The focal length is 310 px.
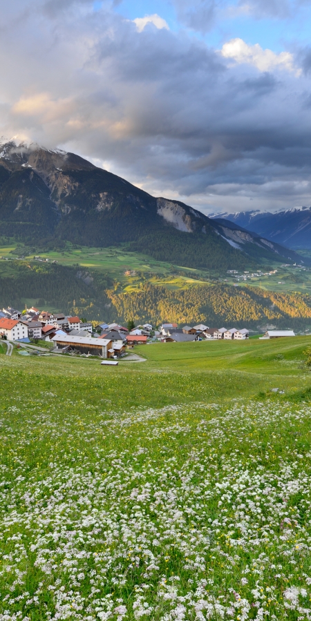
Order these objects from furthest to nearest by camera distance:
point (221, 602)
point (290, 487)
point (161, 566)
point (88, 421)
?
point (88, 421), point (290, 487), point (161, 566), point (221, 602)

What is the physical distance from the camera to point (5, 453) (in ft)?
67.3

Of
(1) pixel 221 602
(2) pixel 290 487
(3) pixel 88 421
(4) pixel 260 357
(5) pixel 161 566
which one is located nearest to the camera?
(1) pixel 221 602

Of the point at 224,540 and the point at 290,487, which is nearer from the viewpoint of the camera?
the point at 224,540

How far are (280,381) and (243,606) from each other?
129 ft

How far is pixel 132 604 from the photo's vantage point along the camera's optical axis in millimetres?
8102

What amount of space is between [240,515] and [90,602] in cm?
585

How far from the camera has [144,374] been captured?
5588 cm

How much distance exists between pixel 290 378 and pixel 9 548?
44.4 m

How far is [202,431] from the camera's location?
21109 millimetres

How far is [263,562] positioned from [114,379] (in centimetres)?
3807

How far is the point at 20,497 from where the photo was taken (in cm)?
1535

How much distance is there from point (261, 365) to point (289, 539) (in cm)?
6522

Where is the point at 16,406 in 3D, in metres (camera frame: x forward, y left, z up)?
(30.58, 13.53, -9.37)

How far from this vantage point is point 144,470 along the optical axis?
1591 centimetres

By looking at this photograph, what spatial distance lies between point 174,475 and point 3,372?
35497mm

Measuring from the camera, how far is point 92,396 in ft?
118

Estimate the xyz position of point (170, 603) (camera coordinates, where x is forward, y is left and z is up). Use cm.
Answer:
(791, -37, -738)

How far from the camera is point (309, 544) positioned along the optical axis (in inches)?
384

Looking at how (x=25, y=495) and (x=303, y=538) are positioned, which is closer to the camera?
(x=303, y=538)

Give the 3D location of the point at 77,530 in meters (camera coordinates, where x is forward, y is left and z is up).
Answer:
(11.41, 2.82, -8.00)

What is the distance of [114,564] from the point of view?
9.61 m

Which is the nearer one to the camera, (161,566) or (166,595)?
(166,595)
